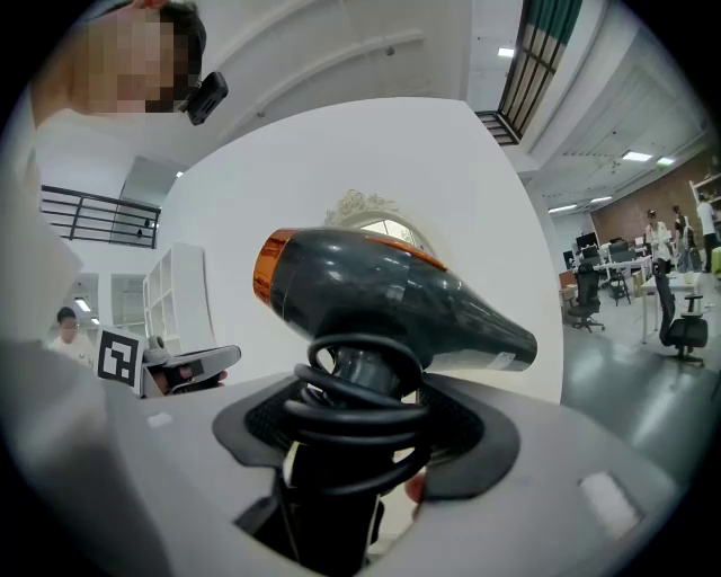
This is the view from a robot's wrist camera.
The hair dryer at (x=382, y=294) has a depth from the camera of 7.8 cm.
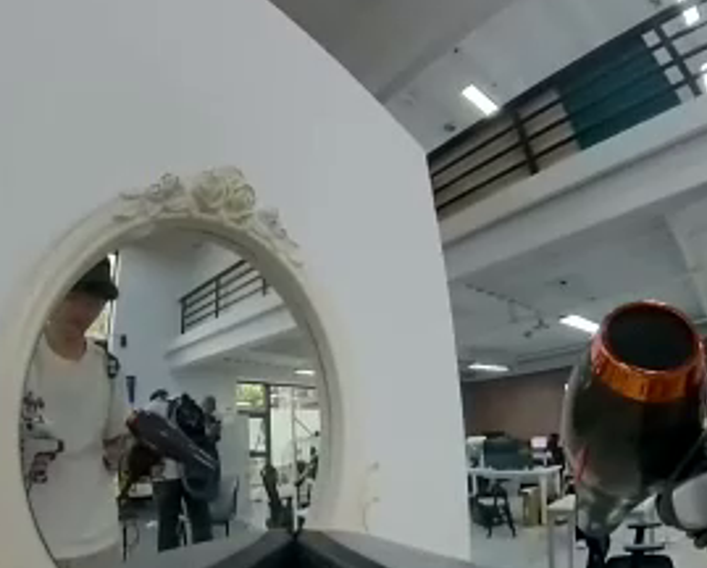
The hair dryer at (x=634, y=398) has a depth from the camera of 17.2 cm.
